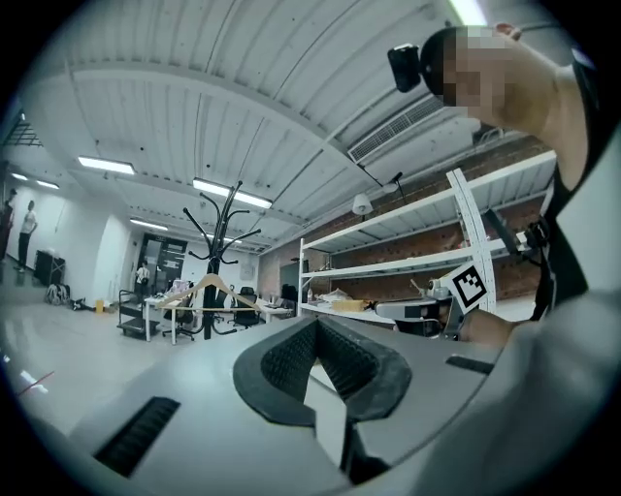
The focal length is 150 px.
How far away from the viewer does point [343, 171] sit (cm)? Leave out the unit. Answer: 206.9
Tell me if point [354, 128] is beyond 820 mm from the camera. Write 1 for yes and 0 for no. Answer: 1
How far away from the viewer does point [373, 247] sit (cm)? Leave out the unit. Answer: 197.1
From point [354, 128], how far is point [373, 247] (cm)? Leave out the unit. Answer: 153.8
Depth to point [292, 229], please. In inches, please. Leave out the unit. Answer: 163.7
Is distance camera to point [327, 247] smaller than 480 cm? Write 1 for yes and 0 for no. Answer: 1
